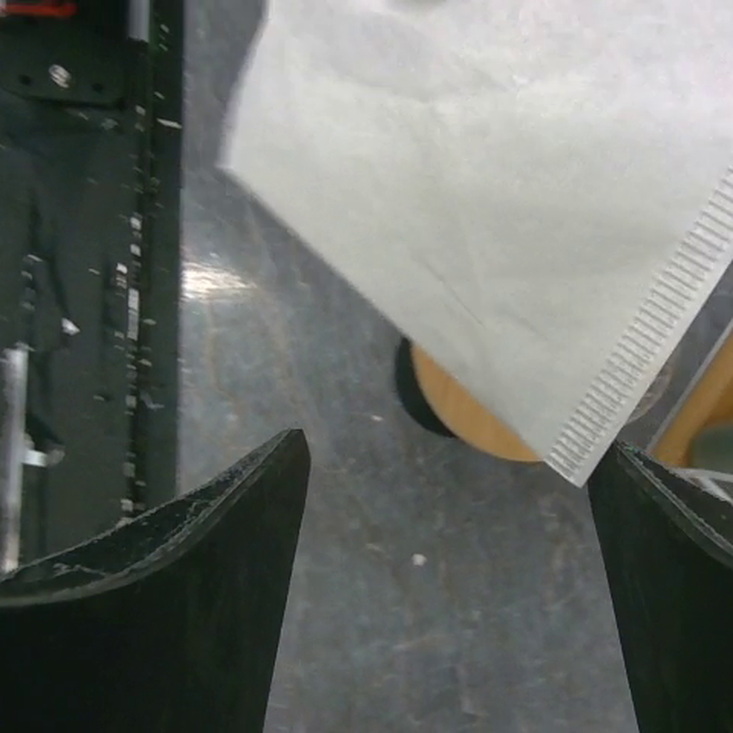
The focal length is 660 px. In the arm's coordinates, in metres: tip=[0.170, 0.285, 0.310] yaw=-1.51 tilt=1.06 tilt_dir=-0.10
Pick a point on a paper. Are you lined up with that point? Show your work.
Paper: at (523, 156)
Spot straight below the gripper: (319, 463)
Offset right in the image ≈ 0.000 m
Offset up in the image ≈ 0.047 m
Image right, in the arm's axes = (cos(yaw), sin(yaw)) = (cos(-1.51), sin(-1.51)) = (0.061, -0.998)
Image up, in the arm's axes = (-sin(yaw), cos(yaw)) = (0.998, 0.061)
Move = offset right × image right + offset up × image up = 0.000 × (0.061, -0.998) + 0.047 × (0.998, 0.061) = (0.047, 0.003) m
Goal = tip + move = (0.170, 0.285) + (0.047, 0.003) = (0.217, 0.288) m
Distance to move = √(0.047² + 0.003²) = 0.047 m
Lined up (within 0.02 m)? 0.047 ≥ 0.02, so no
